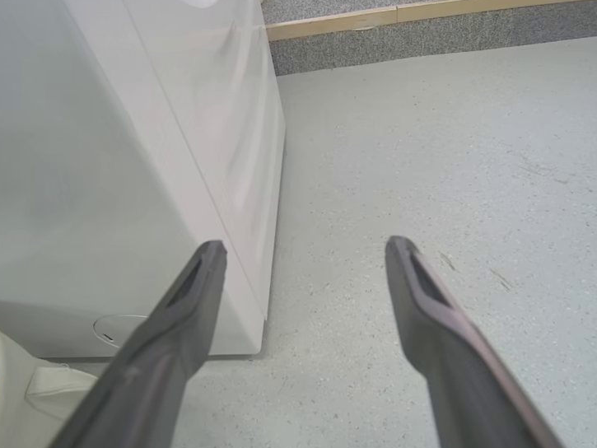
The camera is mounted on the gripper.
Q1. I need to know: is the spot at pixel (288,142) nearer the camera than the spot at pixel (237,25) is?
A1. No

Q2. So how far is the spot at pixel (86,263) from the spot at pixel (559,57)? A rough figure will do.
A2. Roughly 91 cm

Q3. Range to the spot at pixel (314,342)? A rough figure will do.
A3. Roughly 49 cm

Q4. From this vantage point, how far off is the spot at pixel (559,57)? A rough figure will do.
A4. Roughly 78 cm

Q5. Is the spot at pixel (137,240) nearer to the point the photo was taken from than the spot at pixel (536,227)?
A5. Yes

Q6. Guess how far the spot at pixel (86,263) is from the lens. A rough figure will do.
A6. Roughly 32 cm

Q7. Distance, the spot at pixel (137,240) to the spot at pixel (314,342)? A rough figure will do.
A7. Roughly 27 cm

